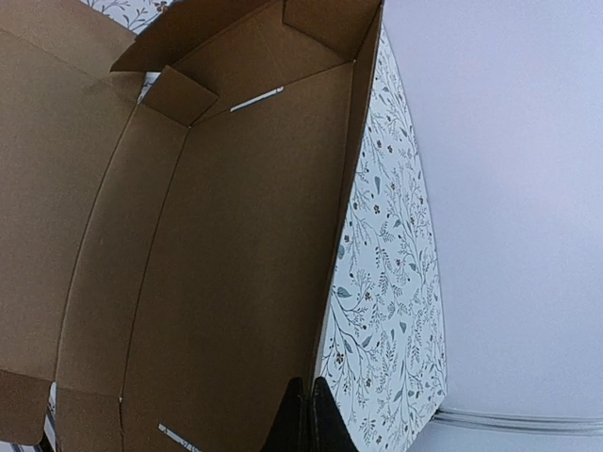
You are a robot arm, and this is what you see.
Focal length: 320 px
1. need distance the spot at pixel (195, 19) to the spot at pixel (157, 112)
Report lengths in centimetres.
Estimated: 11.2 centimetres.
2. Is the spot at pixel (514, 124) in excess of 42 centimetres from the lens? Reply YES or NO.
YES
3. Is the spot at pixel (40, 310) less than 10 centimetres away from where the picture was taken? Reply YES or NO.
NO
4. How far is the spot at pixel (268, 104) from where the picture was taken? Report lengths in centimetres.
Depth: 21.8 centimetres.
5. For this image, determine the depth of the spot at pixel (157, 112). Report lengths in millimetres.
That's 263 millimetres.
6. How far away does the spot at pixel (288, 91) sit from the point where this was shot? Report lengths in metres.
It's roughly 0.210 metres from the lens.
